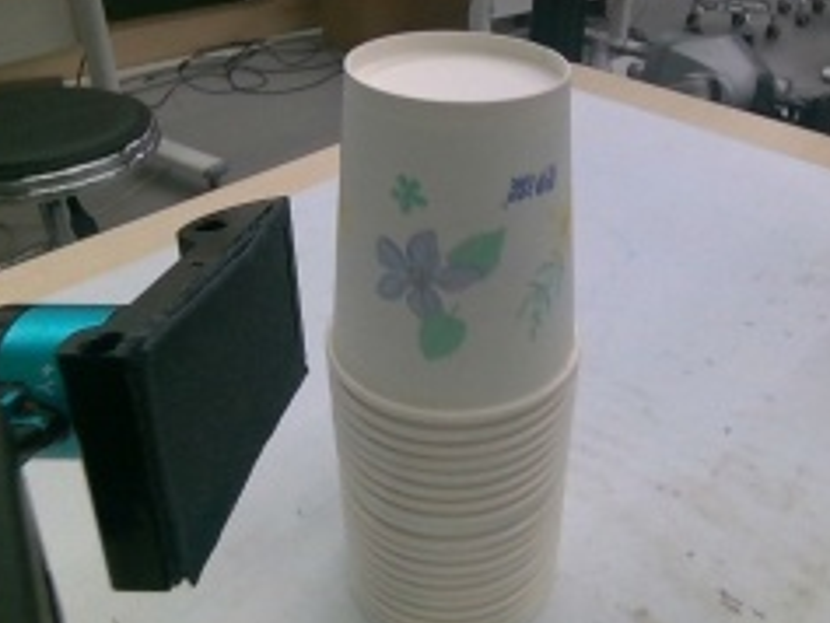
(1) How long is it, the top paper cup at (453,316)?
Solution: About 3.7 in, I think.
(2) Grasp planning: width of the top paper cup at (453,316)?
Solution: Approximately 2.1 in.
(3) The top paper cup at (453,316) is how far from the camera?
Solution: The camera is 7.0 in from the top paper cup at (453,316).
